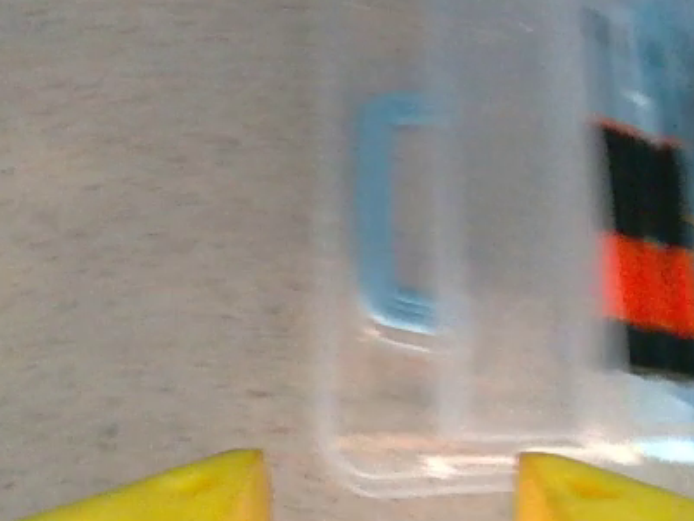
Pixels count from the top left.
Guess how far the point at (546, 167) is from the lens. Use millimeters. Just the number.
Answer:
380
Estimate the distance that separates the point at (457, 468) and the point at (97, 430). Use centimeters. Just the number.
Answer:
16.3
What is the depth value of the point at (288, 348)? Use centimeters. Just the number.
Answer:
31.2
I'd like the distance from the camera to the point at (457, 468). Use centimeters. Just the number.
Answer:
32.3
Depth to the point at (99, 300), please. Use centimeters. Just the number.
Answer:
29.3
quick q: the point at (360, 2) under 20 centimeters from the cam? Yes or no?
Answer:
no
